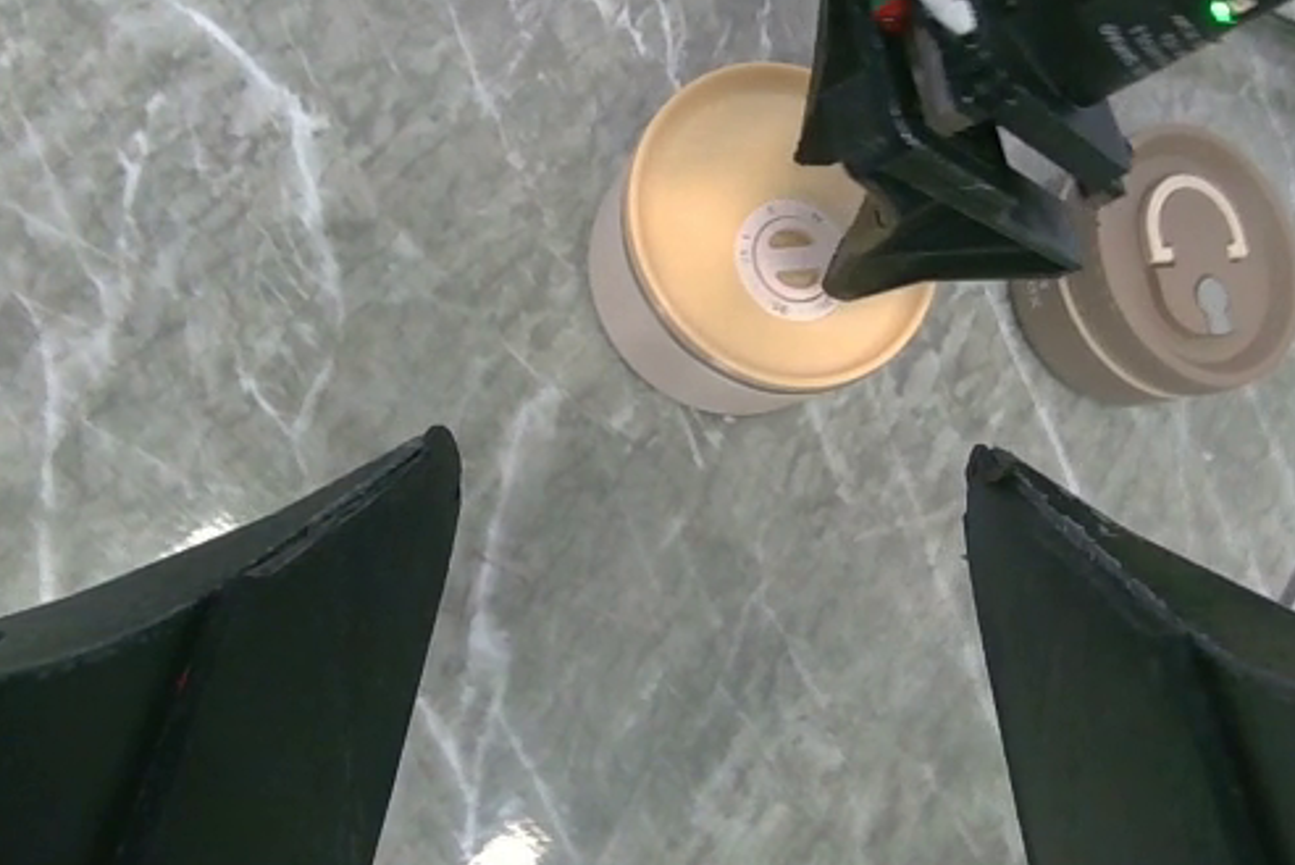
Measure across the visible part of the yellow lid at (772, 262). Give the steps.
True size ≈ 11.1 cm
Endpoints: (675, 94), (844, 385)
Apparent size = √((844 − 675)² + (385 − 94)²) = 337 px
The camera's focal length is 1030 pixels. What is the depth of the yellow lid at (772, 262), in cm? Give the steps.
Distance = focal length × true size / apparent size = 1030 × 11.1 / 337 = 33.9 cm
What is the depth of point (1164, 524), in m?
0.474
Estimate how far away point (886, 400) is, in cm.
43.1
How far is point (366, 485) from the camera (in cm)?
12.3
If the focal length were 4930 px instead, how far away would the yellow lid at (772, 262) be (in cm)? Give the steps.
Distance = focal length × true size / apparent size = 4930 × 11.1 / 337 = 162.4 cm
